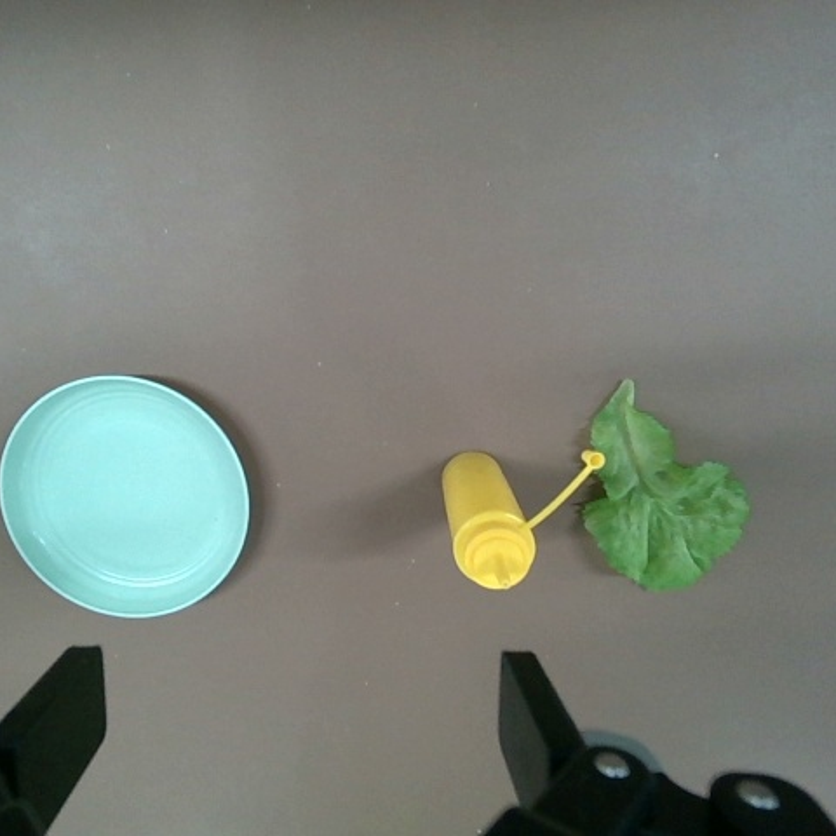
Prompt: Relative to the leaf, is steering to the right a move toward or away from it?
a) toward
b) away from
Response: a) toward

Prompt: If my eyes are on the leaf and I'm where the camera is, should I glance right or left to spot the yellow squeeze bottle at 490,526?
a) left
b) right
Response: a) left

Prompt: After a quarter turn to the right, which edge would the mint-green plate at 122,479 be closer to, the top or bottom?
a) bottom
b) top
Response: b) top

